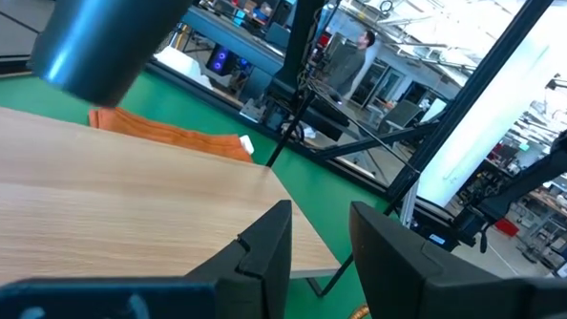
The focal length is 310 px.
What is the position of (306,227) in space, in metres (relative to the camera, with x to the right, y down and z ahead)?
(0.028, 0.082, 0.373)

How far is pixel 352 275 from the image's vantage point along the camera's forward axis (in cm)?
46.6

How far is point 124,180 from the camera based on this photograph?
28.3 cm

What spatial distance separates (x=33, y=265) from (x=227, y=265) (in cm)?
18.6

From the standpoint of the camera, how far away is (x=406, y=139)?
33.04 inches

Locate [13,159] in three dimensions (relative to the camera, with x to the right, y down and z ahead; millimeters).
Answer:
(-204, 0, 238)

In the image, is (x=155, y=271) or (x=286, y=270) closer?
(x=286, y=270)

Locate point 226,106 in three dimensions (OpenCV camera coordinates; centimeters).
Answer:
(-15.1, -14.2, 83.3)

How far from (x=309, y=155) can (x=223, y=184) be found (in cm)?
56.0

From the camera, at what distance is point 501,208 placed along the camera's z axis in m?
0.779

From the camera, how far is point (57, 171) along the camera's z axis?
25.2cm

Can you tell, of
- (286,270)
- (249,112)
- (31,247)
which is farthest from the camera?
(249,112)

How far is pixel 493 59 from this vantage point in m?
0.704

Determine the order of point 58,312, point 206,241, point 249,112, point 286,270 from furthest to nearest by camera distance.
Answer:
1. point 249,112
2. point 206,241
3. point 286,270
4. point 58,312

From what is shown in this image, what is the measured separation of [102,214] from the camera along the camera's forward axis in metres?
0.240

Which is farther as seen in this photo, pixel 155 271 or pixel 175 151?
pixel 175 151

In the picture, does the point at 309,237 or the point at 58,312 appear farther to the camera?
the point at 309,237

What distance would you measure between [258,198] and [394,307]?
311 millimetres

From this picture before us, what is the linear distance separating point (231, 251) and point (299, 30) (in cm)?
60.1

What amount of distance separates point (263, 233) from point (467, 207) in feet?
3.146

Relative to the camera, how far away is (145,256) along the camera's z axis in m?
0.227

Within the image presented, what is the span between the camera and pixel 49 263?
0.620 feet

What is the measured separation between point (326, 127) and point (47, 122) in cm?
89.9
